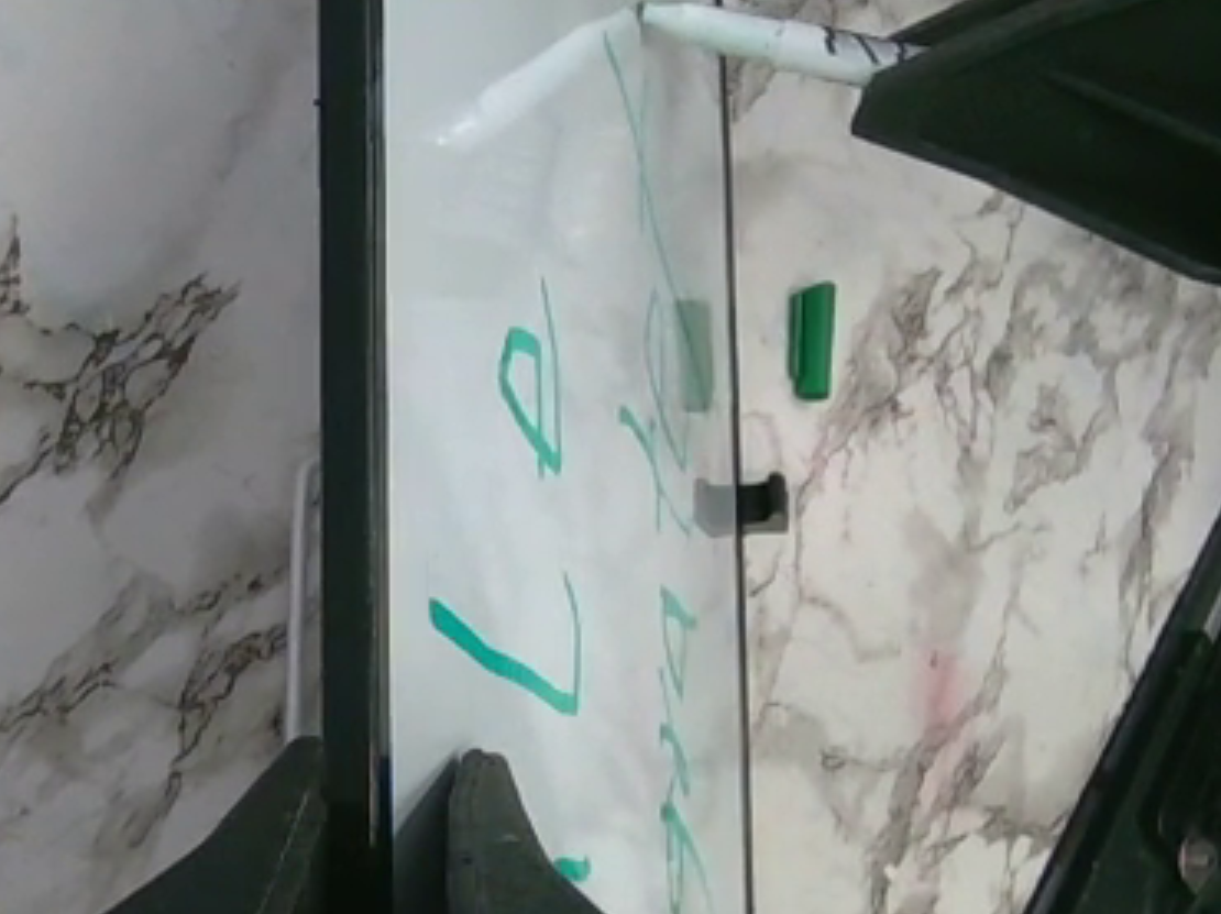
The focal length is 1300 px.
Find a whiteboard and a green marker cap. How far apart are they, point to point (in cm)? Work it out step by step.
Whiteboard: at (565, 585), depth ≈ 19.5 cm
Green marker cap: at (813, 305), depth ≈ 45.5 cm
Offset across the image ≈ 15.6 cm
Depth offset = 45.5 − 19.5 = 26.0 cm
Total distance = √(offset across the image² + depth offset²) = √(15.6² + 26.0²) = 30.3 cm
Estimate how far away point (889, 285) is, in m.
0.49
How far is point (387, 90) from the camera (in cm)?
13.3
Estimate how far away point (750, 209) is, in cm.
45.0
